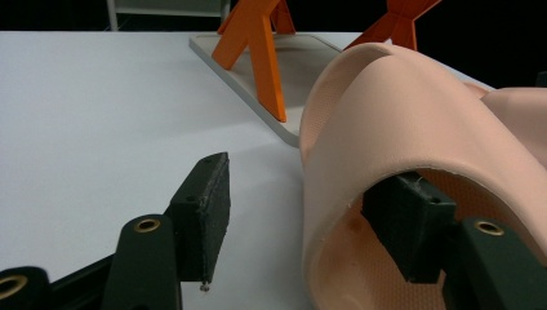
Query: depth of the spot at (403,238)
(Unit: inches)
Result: 2.8 in
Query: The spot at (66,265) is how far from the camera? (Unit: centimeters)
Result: 13.5 cm
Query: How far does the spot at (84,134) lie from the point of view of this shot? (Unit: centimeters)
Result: 20.6 cm
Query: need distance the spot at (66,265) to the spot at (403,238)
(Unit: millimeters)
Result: 151 mm
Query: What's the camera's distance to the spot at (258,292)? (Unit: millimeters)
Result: 144 mm
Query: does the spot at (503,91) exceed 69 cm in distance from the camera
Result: No
